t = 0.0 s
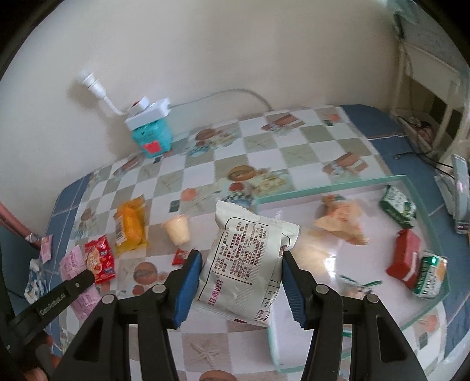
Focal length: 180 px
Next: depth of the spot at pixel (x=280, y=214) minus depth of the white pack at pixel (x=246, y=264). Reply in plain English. The spot at pixel (x=280, y=214) is farther from the camera than the white pack at pixel (x=246, y=264) by 15.4 centimetres.
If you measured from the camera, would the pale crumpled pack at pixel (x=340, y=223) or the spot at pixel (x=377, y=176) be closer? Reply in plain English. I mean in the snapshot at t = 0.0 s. Between the pale crumpled pack at pixel (x=340, y=223) and the spot at pixel (x=377, y=176), the one that comes first in depth is the pale crumpled pack at pixel (x=340, y=223).
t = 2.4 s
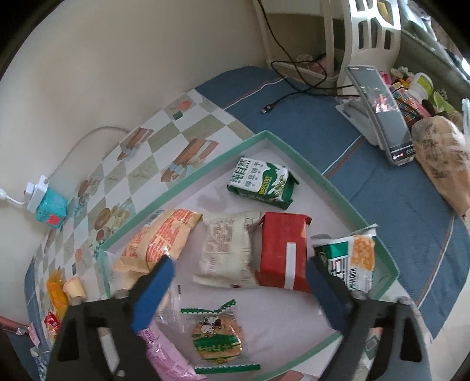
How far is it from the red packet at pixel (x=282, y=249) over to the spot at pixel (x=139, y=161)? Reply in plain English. Measured in 3D, the distance from the red packet at pixel (x=282, y=249) to the spot at pixel (x=139, y=161) is 29.7 centimetres.
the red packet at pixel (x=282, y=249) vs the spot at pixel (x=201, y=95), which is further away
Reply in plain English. In terms of distance to the camera, between the red packet at pixel (x=282, y=249) and the spot at pixel (x=201, y=95) the larger belongs to the spot at pixel (x=201, y=95).
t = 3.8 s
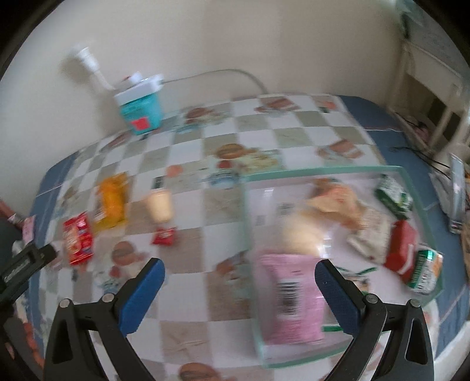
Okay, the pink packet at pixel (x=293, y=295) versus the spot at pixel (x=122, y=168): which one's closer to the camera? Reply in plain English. In this photo, of the pink packet at pixel (x=293, y=295) and the spot at pixel (x=122, y=168), the one closer to the camera is the pink packet at pixel (x=293, y=295).
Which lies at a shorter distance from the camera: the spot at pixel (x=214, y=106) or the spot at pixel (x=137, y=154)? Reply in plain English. Comparing the spot at pixel (x=214, y=106) with the spot at pixel (x=137, y=154), the nearer to the camera is the spot at pixel (x=137, y=154).
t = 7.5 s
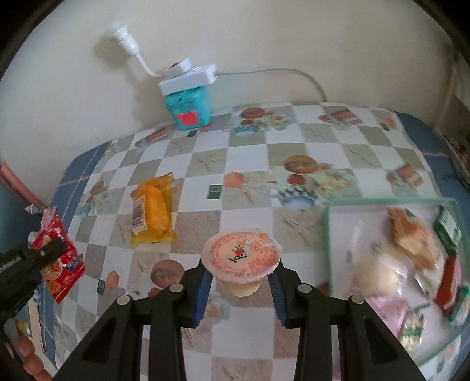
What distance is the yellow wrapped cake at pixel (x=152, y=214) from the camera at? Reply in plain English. The yellow wrapped cake at pixel (x=152, y=214) sits 21.0 centimetres from the camera.
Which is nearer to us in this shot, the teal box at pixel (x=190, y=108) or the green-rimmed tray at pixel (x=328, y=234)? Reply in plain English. Of the teal box at pixel (x=190, y=108) and the green-rimmed tray at pixel (x=328, y=234), the lower depth value goes to the green-rimmed tray.
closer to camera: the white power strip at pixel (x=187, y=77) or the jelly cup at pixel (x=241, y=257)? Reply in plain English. Of the white power strip at pixel (x=187, y=77) and the jelly cup at pixel (x=241, y=257), the one in front from the camera's view is the jelly cup.
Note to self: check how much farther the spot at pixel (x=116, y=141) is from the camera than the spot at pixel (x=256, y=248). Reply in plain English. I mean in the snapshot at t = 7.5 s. The additional distance from the camera to the spot at pixel (x=116, y=141), beyond the spot at pixel (x=256, y=248), is 30.0 centimetres.
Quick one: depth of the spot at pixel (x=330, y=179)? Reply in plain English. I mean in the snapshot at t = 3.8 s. The estimated depth of the spot at pixel (x=330, y=179) from the camera is 20.9 centimetres.
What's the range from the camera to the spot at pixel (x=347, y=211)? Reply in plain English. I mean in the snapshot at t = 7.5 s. Measured from the camera, the spot at pixel (x=347, y=211) is 19.7 centimetres away.
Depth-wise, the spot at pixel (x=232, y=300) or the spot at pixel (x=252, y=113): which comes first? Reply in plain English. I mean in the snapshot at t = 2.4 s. Of the spot at pixel (x=232, y=300) and the spot at pixel (x=252, y=113), nearest the camera position is the spot at pixel (x=232, y=300).
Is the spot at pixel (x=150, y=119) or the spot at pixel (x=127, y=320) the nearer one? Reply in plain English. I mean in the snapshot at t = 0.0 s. Of the spot at pixel (x=150, y=119) and the spot at pixel (x=127, y=320), the shallower in depth is the spot at pixel (x=127, y=320).
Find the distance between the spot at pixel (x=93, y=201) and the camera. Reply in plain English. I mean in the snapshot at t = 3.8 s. Measured from the camera, the spot at pixel (x=93, y=201) is 28.5 centimetres away.
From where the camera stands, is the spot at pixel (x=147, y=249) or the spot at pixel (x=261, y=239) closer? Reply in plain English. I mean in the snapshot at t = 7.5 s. Weighing the spot at pixel (x=147, y=249) against the spot at pixel (x=261, y=239) for camera distance, the nearer is the spot at pixel (x=261, y=239).
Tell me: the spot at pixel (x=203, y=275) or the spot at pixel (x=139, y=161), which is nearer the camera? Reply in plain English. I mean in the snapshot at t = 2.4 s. Of the spot at pixel (x=203, y=275) and the spot at pixel (x=139, y=161), nearest the camera position is the spot at pixel (x=203, y=275).
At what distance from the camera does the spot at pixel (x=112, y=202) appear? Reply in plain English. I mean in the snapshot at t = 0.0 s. The distance from the camera to the spot at pixel (x=112, y=202) is 36.0 centimetres.
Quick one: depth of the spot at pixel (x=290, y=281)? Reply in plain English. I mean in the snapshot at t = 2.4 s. From where the picture was taken, the spot at pixel (x=290, y=281) is about 14.3 centimetres away.
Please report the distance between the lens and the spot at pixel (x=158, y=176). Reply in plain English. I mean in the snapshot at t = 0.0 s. The spot at pixel (x=158, y=176) sits 36.8 centimetres from the camera.
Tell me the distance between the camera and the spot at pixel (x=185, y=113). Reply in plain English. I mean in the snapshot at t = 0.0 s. The spot at pixel (x=185, y=113) appears at a camera distance of 40.6 centimetres.
